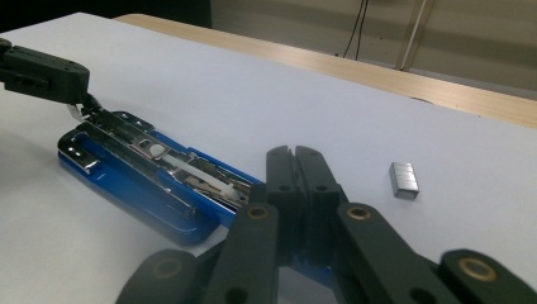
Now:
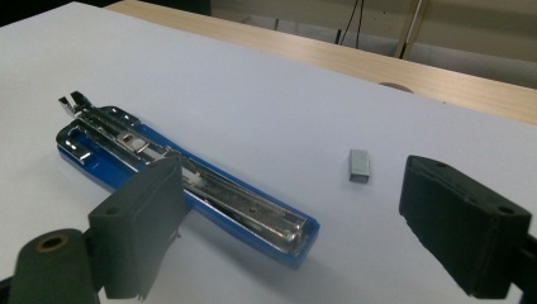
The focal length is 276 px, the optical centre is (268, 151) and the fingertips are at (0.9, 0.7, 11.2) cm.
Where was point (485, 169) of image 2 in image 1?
out of view
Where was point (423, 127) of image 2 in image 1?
[463, 140]
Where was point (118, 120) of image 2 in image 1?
[132, 125]
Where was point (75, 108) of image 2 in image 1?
[82, 111]
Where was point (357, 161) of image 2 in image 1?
[401, 175]
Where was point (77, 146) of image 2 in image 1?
[83, 153]
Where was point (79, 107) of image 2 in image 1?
[86, 110]
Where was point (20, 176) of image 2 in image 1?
[11, 186]
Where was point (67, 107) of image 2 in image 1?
[74, 109]
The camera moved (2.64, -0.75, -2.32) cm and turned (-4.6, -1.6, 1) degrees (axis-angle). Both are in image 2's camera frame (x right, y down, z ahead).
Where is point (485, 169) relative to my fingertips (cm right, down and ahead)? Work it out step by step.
Same point in image 1: out of view, so can't triangulate
Depth by eye ≈ 19.4 cm
Right of the camera ≈ 15.5 cm
Down from the camera ≈ 1.3 cm
Offset = (right, down, depth) − fingertips = (15.5, 1.3, 19.4) − (0.9, 0.7, 11.2) = (14.6, 0.6, 8.2) cm
Between the fingers? no
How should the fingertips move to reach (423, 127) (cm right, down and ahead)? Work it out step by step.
Same point in image 1: (463, 140)
Lens distortion: small
Without the rotation = (463, 140) rotated by (4.6, 1.6, -1) degrees = (476, 114)
Shift in x = 476 − 423 = 53 px
Pixels from centre = 476 − 268 = 208 px
Depth = (focal length × move right − pixels from centre × move ahead) / shift = (276 × 2.64 − 208 × (-2.32)) / 53 = (728.64 − (-482.56)) / 53 = 1211.2 / 53 = 22.9 cm
Right of the camera = (x − centre x) × depth / focal length = (423 − 268) × 22.9 / 276 = 12.9 cm
Down from the camera = (y − centre y) × depth / focal length = (127 − 151) × 22.9 / 276 = -2.0 cm
Offset = (right, down, depth) − fingertips = (12.9, -2.0, 22.9) − (0.9, 0.7, 11.2) = (12.0, -2.7, 11.7) cm
Between the fingers? no
